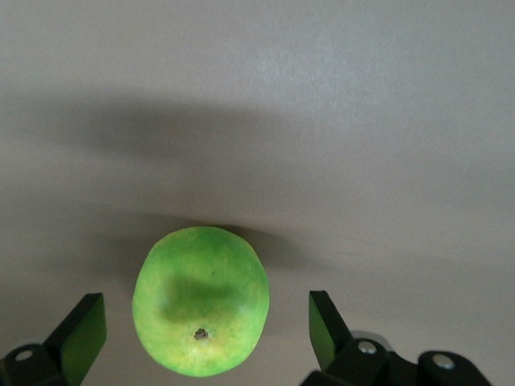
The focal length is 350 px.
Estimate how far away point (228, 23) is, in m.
0.200
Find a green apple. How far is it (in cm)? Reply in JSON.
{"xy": [201, 300], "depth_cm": 16.7}
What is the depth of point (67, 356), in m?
0.115
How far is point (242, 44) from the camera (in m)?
0.202
